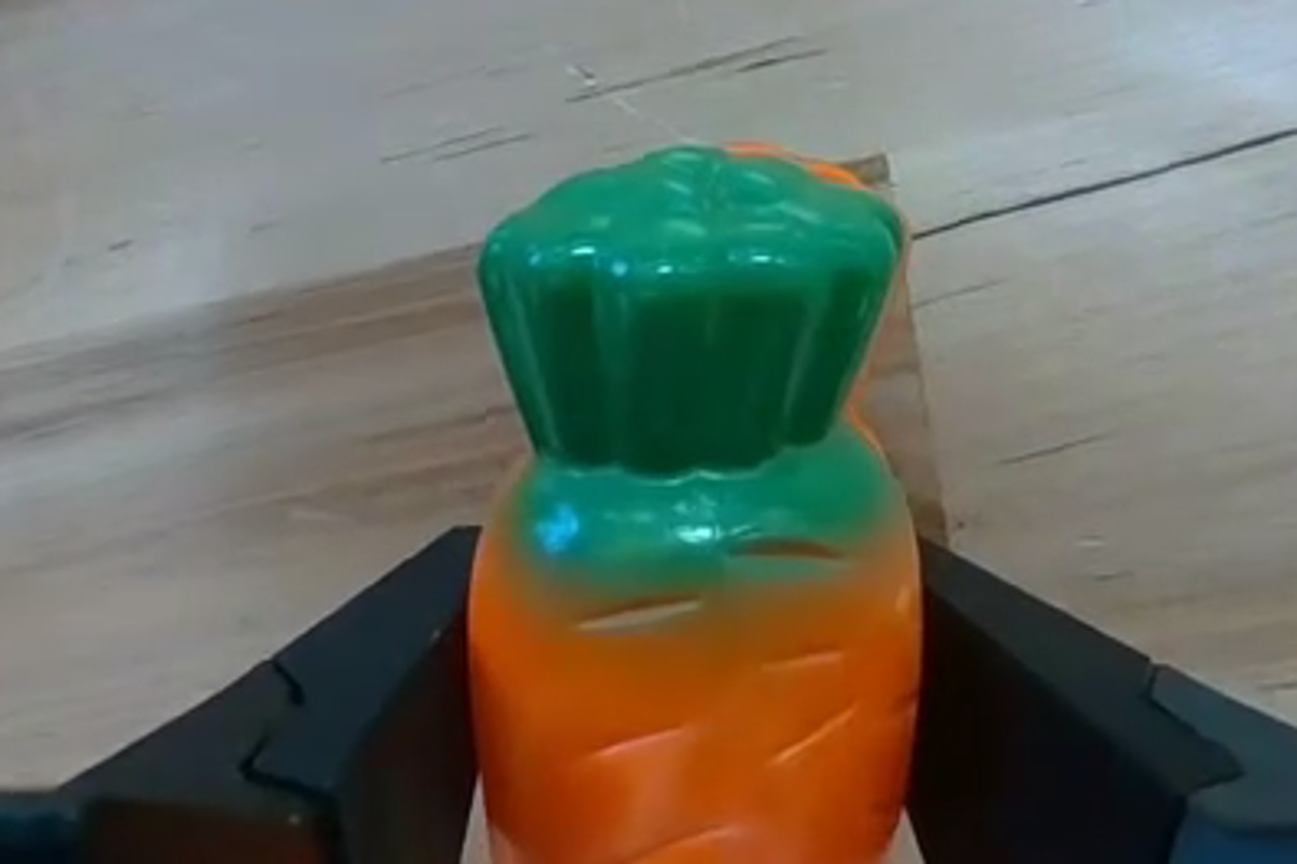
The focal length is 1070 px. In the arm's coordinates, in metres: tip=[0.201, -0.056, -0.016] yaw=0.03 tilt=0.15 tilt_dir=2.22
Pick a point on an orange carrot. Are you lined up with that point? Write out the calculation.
Orange carrot: pixel (691, 684)
Where the gripper would land: (697, 583)
Offset right in the picture ≈ -0.001 m
Offset up in the picture ≈ 0.005 m (measured parallel to the ground, though from here the point appears below the landing spot)
Picture right, in the arm's axes = (cos(yaw), sin(yaw)) = (cos(0.03), sin(0.03)) = (1.000, 0.030)
Picture up, in the arm's axes = (-sin(yaw), cos(yaw)) = (-0.030, 1.000)
Move = offset right * picture right + offset up * picture up = -0.001 * (1.000, 0.030) + 0.005 * (-0.030, 1.000) = (-0.001, 0.005) m
Target = tip + move = (0.201, -0.056) + (-0.001, 0.005) = (0.200, -0.051) m
Distance to move = sqrt((-0.001)^2 + 0.005^2) = 0.005 m
Lined up (within 0.02 m)? 0.005 < 0.02, so yes
